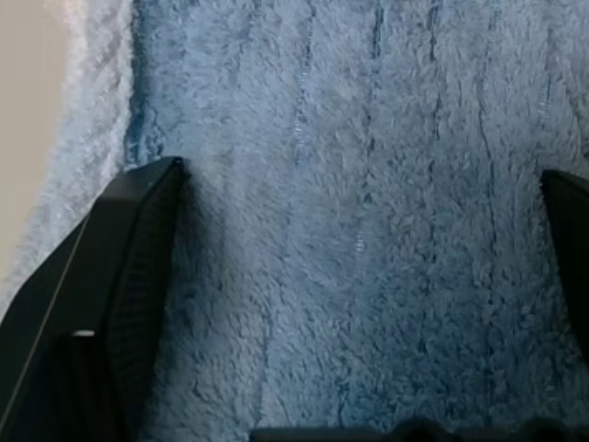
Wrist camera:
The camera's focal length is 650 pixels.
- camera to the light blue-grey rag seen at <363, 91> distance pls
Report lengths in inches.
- Around 4.9 inches.
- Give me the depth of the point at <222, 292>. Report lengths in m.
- Around 0.122 meters.
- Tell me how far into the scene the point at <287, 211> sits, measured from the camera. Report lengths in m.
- Around 0.123 meters.
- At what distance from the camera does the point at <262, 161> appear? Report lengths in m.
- Around 0.125 meters.
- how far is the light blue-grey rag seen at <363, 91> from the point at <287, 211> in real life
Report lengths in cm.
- Around 2.8 centimeters.
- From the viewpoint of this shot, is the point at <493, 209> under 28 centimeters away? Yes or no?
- Yes.
